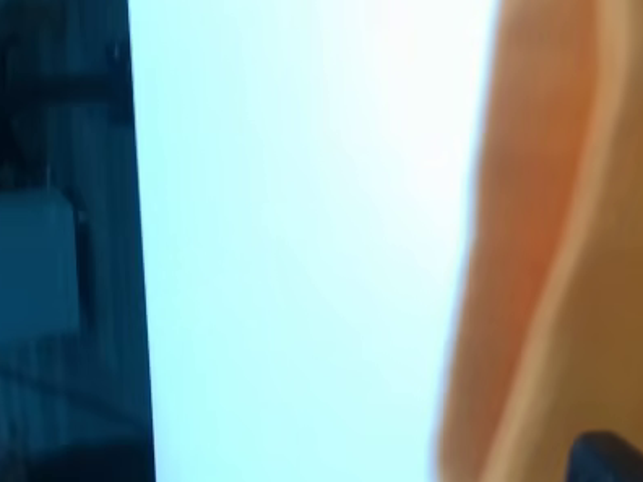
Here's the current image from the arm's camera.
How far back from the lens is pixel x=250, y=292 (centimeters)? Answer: ~46.0 cm
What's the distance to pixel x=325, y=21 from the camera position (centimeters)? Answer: ~34.9 cm
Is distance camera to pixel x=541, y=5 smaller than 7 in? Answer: no
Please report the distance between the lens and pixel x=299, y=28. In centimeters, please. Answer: ~36.8 cm
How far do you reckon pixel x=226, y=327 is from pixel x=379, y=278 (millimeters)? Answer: ~171 mm
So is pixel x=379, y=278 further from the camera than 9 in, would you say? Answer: yes
